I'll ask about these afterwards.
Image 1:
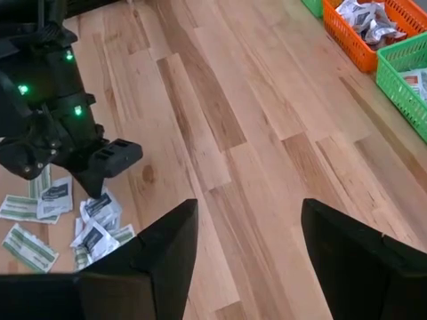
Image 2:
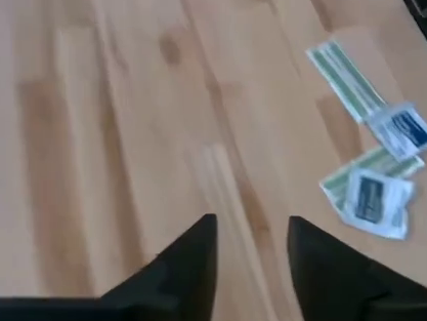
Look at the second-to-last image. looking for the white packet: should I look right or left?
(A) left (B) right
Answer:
(A)
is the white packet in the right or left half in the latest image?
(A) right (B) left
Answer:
(A)
